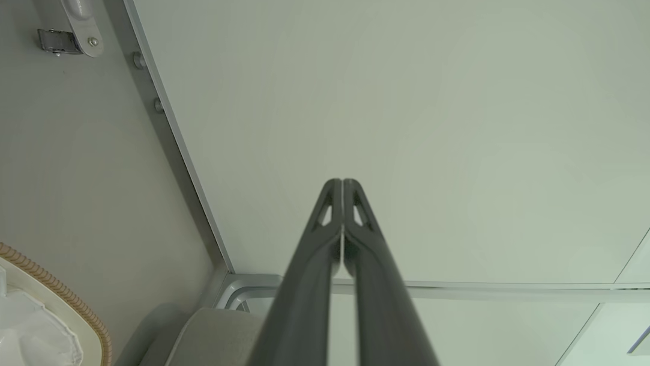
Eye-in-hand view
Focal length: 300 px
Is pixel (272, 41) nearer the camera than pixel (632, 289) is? Yes.
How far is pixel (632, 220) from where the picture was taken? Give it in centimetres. 63.9
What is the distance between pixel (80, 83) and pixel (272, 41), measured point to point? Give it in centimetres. 35.1
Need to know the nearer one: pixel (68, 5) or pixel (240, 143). pixel (68, 5)
